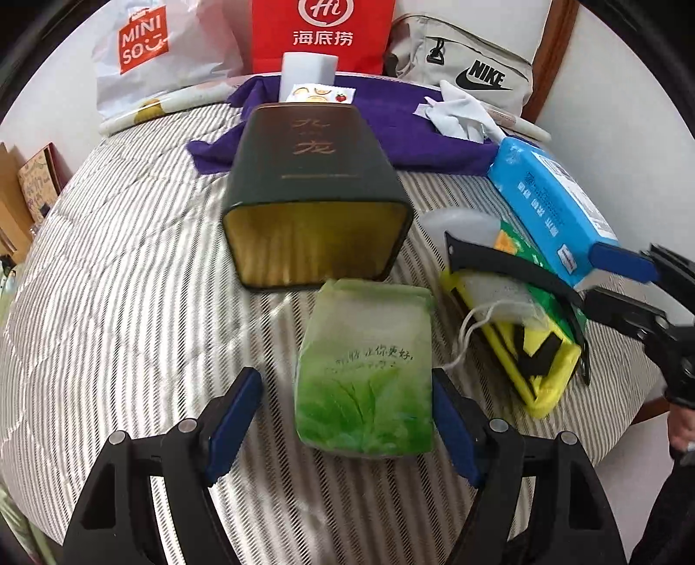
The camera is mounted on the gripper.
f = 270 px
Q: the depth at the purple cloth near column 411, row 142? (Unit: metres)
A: 0.194
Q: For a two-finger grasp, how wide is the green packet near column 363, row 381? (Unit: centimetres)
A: 5.6
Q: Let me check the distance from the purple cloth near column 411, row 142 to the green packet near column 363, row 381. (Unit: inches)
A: 7.8
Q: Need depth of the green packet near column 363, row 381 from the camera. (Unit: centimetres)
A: 10.3
